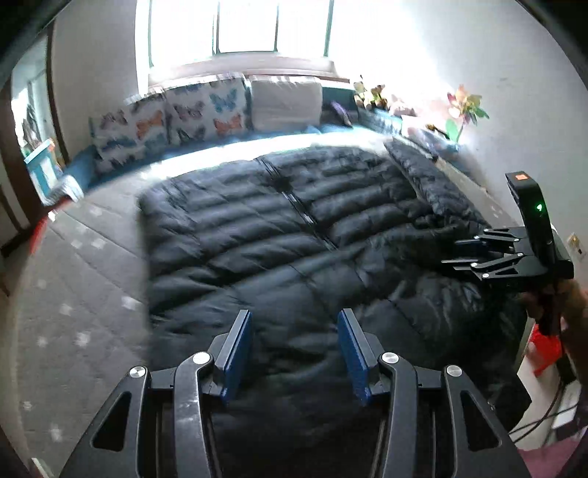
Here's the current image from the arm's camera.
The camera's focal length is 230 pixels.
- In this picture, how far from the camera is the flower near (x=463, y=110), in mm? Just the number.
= 875
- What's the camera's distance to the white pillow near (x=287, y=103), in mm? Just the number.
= 1482
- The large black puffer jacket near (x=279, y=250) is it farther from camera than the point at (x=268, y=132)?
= No
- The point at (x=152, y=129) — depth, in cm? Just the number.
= 117.7
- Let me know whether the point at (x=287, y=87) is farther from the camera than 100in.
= No
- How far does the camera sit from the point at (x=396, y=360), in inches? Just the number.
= 2.8
